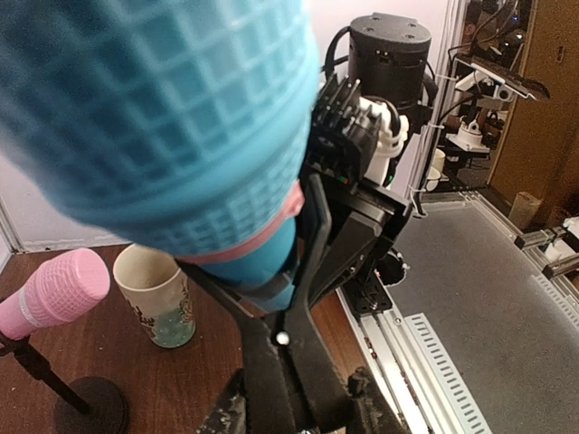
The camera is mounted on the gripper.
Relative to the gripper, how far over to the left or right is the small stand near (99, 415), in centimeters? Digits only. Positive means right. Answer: -24.7
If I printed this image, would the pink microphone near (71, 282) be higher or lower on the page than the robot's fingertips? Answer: higher
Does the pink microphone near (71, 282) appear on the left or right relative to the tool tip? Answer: left
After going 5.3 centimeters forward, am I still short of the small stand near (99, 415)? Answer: yes
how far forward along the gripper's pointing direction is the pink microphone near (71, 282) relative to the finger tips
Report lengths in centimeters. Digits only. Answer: 5.6
